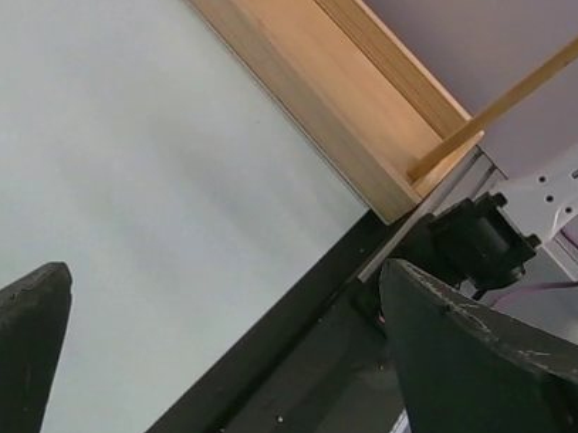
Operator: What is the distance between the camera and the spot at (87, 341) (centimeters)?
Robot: 43.0 cm
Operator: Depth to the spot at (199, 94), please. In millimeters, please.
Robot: 626 mm
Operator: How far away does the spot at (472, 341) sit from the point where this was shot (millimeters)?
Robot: 99 mm
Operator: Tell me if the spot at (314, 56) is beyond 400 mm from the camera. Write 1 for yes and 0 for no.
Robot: 1
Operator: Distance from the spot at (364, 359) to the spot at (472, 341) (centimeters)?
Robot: 48.3 cm
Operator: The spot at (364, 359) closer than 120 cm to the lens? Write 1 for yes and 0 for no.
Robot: 1
